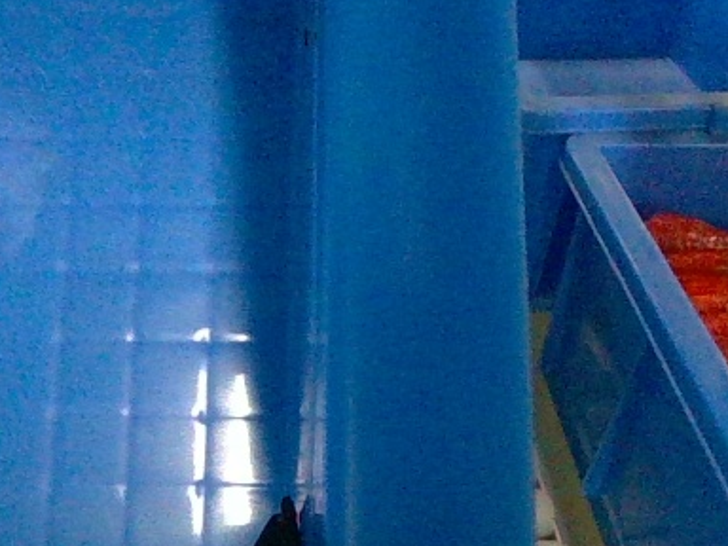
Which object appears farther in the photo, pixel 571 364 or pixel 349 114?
pixel 571 364

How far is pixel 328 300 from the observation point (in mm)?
68

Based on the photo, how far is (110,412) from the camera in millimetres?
202

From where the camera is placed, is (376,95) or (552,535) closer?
(376,95)

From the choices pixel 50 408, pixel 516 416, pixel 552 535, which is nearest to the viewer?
pixel 516 416

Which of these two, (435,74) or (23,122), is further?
(23,122)

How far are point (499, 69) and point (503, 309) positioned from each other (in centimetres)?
2.3

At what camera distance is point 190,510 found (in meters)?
0.206

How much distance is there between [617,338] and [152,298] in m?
0.245

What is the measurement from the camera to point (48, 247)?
0.702ft

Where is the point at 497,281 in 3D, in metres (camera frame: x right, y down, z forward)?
(0.011, 0.001, 0.067)

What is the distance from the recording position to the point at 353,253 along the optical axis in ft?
0.223

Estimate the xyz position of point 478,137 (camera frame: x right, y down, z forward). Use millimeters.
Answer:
(10, -12, 71)

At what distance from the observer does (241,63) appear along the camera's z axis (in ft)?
0.797

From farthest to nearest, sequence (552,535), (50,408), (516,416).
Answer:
(552,535) → (50,408) → (516,416)

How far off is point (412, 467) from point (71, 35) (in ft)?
0.706

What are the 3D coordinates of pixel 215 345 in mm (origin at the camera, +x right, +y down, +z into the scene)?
(-44, 21, 219)

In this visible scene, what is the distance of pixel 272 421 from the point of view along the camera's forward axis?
0.738 ft

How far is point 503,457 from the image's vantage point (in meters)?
0.065

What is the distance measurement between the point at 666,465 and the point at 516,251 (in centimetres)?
30.4

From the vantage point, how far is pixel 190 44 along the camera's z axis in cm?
23.8

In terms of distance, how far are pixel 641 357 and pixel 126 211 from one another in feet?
0.781

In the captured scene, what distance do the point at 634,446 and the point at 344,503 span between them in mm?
339
